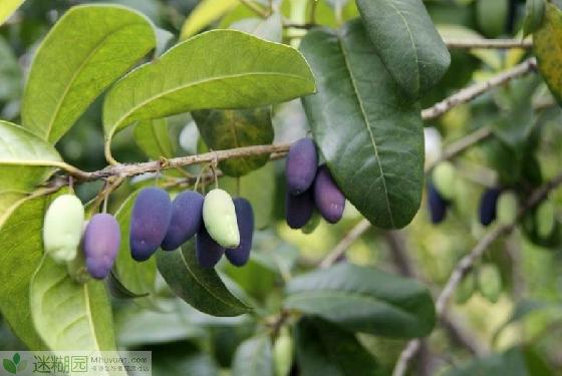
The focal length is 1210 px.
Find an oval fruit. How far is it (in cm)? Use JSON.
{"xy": [149, 222], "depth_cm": 34.9}
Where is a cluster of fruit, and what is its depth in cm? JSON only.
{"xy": [310, 188], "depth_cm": 39.3}
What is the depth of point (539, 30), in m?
0.42
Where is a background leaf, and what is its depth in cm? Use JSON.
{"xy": [365, 125], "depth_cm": 37.9}
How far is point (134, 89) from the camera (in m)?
0.38
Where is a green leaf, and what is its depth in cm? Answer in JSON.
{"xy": [208, 78], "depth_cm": 36.8}
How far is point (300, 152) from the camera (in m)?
0.38
